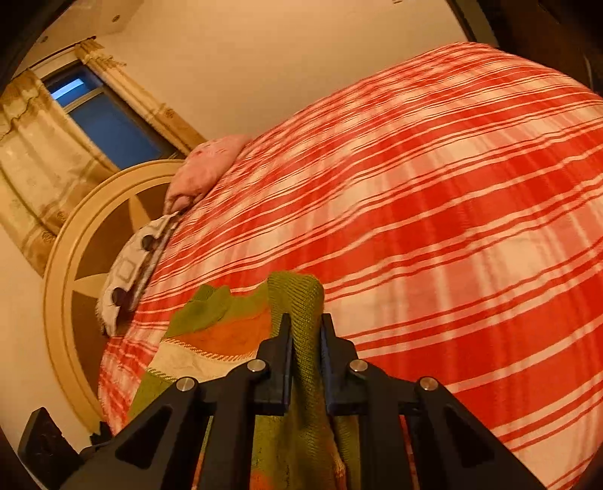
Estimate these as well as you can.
[request] the sweater located at <298, 297> further from lens than the surface at <150, 192>
[reply] no
[request] the surface at <229, 213> further from lens than the bed located at <452, 188>
[reply] yes
[request] the surface at <296, 284> further from lens than the surface at <466, 199>
[reply] no
[request] the surface at <133, 142> further from lens than the surface at <202, 117>
[reply] no
[request] Depth to the surface at <410, 240>, please.
[reply] 210 mm
[request] need distance the sweater located at <298, 297> to the bed located at <452, 188>
[reply] 211 mm
